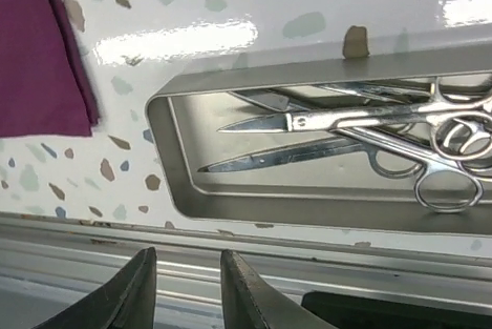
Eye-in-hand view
In which direction, left or right, would the scissors at [440, 110] travel across the frame if it were brought toward the middle?
Left.
If the small steel tray at [337, 191] were pushed a little toward the left edge of the frame, would it get farther from the centre?
No.
